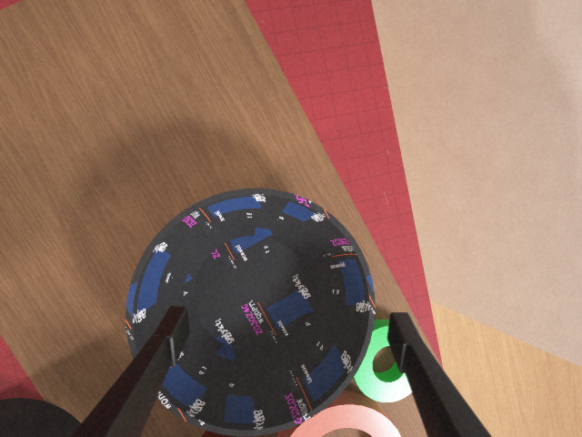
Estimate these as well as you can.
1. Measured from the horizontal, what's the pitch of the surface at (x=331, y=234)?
About 71 deg.
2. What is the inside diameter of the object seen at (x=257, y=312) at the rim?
About 16.1 centimetres.
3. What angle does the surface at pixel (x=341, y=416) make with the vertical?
About 90 deg.
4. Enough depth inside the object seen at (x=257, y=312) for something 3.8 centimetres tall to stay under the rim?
Yep.
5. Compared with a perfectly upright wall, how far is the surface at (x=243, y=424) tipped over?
About 9 deg.
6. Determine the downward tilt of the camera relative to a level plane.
About 81 deg.
